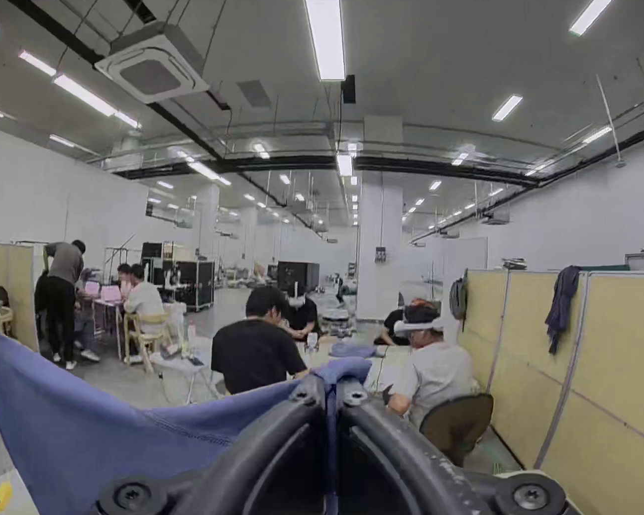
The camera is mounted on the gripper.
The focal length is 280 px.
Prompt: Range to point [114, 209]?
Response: Roughly 16.5 feet

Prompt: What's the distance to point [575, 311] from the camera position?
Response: Roughly 3.8 feet

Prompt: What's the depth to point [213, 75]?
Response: Roughly 16.5 feet

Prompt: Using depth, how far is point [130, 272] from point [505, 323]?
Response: Roughly 13.3 feet

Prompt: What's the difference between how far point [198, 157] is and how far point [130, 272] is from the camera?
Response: Roughly 11.7 feet

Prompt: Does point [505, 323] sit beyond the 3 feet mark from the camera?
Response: Yes

